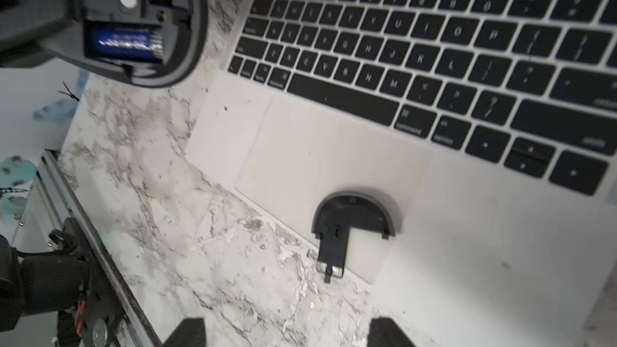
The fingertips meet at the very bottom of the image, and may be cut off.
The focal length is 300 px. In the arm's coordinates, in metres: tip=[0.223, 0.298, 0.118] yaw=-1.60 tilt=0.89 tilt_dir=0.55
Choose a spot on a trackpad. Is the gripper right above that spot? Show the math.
Trackpad: pixel (318, 152)
Going straight down, the gripper lands at: (383, 299)
Gap right in the picture: about -0.040 m
Gap up in the picture: about 0.092 m
Picture right, in the arm's axes = (cos(yaw), sin(yaw)) = (cos(-1.60), sin(-1.60)) = (-0.029, -1.000)
Picture up, in the arm's axes = (-sin(yaw), cos(yaw)) = (1.000, -0.029)
Move = gap right * picture right + gap up * picture up = -0.040 * (-0.029, -1.000) + 0.092 * (1.000, -0.029) = (0.093, 0.037) m
New position = tip + move = (0.223, 0.298) + (0.093, 0.037) = (0.316, 0.335) m
Distance to move = sqrt(0.093^2 + 0.037^2) = 0.100 m
Lined up (within 0.02 m)? 0.100 >= 0.02, so no
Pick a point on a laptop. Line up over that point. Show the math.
Laptop: pixel (459, 67)
Going straight down, the gripper lands at: (383, 299)
Gap right in the picture: about 0.054 m
Gap up in the picture: about 0.125 m
Picture right, in the arm's axes = (cos(yaw), sin(yaw)) = (cos(-1.60), sin(-1.60)) = (-0.029, -1.000)
Picture up, in the arm's axes = (-sin(yaw), cos(yaw)) = (1.000, -0.029)
Move = gap right * picture right + gap up * picture up = 0.054 * (-0.029, -1.000) + 0.125 * (1.000, -0.029) = (0.123, -0.058) m
New position = tip + move = (0.223, 0.298) + (0.123, -0.058) = (0.346, 0.240) m
Distance to move = sqrt(0.123^2 + (-0.058)^2) = 0.136 m
Lined up to begin with (within 0.02 m)? 0.136 >= 0.02, so no
